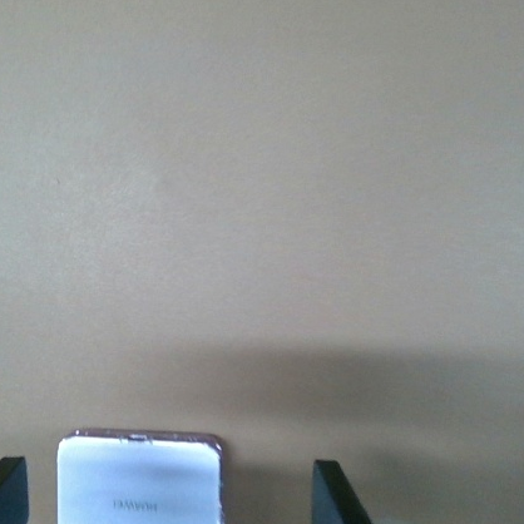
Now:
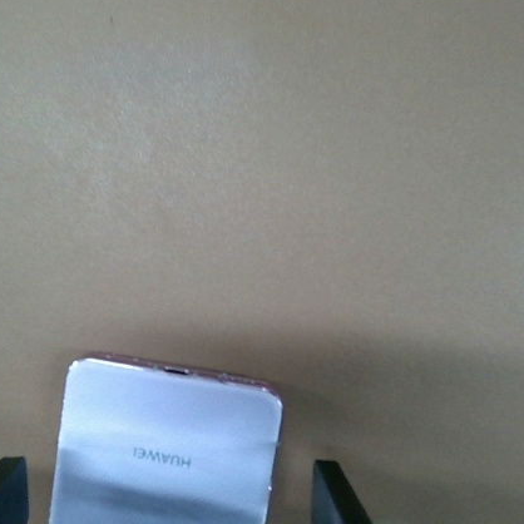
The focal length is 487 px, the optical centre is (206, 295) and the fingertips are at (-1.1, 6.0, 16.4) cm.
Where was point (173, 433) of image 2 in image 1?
[140, 486]
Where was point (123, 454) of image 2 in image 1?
[106, 506]
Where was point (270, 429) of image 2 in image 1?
[212, 475]
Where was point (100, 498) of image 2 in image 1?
out of view
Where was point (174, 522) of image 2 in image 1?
out of view
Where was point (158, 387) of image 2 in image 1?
[125, 454]
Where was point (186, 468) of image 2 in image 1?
[153, 511]
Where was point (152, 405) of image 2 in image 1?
[122, 467]
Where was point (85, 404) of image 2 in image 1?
[73, 472]
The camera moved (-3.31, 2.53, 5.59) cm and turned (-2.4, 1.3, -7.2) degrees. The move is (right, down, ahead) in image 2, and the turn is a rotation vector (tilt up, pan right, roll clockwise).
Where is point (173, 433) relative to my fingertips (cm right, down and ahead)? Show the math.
Match in image 1: (140, 486)
Lens distortion: small
Corrected for the turn = (140, 486) rotated by (2.4, -1.3, 7.2) degrees = (108, 453)
Parallax in x = 108 − 173 = -65 px
Pixels from centre = 108 − 206 = -98 px
Depth = (focal length × move right − pixels from centre × move ahead) / parallax = (487 × (-3.31) − (-98) × 5.59) / (-65) = (-1611.97 − (-547.82)) / (-65) = -1064.15 / (-65) = 16.4 cm
Right of the camera = (x − centre x) × depth / focal length = (173 − 206) × 16.4 / 487 = -1.1 cm
Down from the camera = (y − centre y) × depth / focal length = (433 − 295) × 16.4 / 487 = 4.6 cm
From the fingertips = (right, down, depth) − fingertips = (-1.1, 4.6, 16.4) − (-1.1, 6.0, 16.4) = (0.0, -1.4, 0.0) cm
Between the fingers? maybe
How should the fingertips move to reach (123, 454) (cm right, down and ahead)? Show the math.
Match in image 1: (106, 506)
Lens distortion: small
Corrected for the turn = (106, 506) rotated by (2.4, -1.3, 7.2) degrees = (72, 469)
Parallax in x = 72 − 123 = -51 px
Pixels from centre = 72 − 206 = -134 px
Depth = (focal length × move right − pixels from centre × move ahead) / parallax = (487 × (-3.31) − (-134) × 5.59) / (-51) = (-1611.97 − (-749.06)) / (-51) = -862.91 / (-51) = 16.9 cm
Right of the camera = (x − centre x) × depth / focal length = (123 − 206) × 16.9 / 487 = -2.9 cm
Down from the camera = (y − centre y) × depth / focal length = (454 − 295) × 16.9 / 487 = 5.5 cm
From the fingertips = (right, down, depth) − fingertips = (-2.9, 5.5, 16.9) − (-1.1, 6.0, 16.4) = (-1.8, -0.5, 0.5) cm
Between the fingers? maybe
